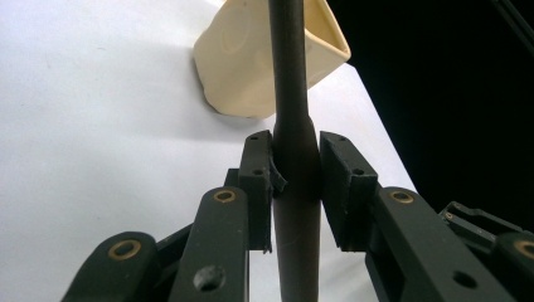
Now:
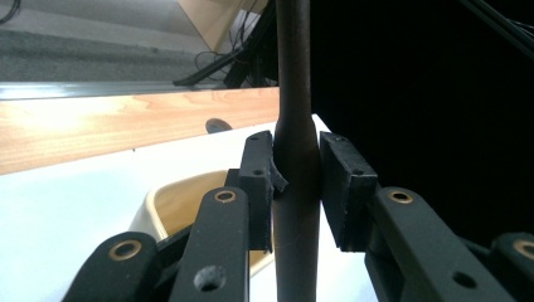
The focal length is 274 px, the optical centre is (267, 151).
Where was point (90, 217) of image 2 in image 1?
[174, 15]
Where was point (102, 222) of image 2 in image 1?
[183, 24]
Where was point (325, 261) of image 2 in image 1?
hidden
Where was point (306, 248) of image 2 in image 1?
on the gripper
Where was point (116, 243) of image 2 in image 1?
on the gripper
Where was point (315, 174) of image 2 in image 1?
on the gripper
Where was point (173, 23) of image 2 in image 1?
out of view
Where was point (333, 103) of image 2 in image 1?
hidden
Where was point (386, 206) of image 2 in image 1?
on the gripper
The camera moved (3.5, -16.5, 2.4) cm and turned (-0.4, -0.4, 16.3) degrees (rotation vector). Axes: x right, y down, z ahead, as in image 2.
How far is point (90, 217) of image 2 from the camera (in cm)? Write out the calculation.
In image 1: (174, 15)
Lens distortion: small
With the camera's turn undone = (174, 15) rotated by (0.4, 0.4, -16.3) degrees = (141, 44)
Disparity in y = 44 - 217 = -173 px
Pixels from centre = 44 - 151 = -107 px
Depth = (focal length * move down - pixels from centre * move ahead) / disparity = (274 * (-16.5) - (-107) * 2.4) / (-173) = (-4521 - (-256.8)) / (-173) = -4264.2 / (-173) = 24.6 cm
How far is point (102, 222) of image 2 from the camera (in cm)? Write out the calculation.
In image 1: (183, 24)
Lens distortion: small
With the camera's turn undone = (183, 24) rotated by (0.4, 0.4, -16.3) degrees = (152, 50)
Disparity in y = 50 - 222 = -172 px
Pixels from centre = 50 - 151 = -101 px
Depth = (focal length * move down - pixels from centre * move ahead) / disparity = (274 * (-16.5) - (-101) * 2.4) / (-172) = (-4521 - (-242.4)) / (-172) = -4278.6 / (-172) = 24.9 cm
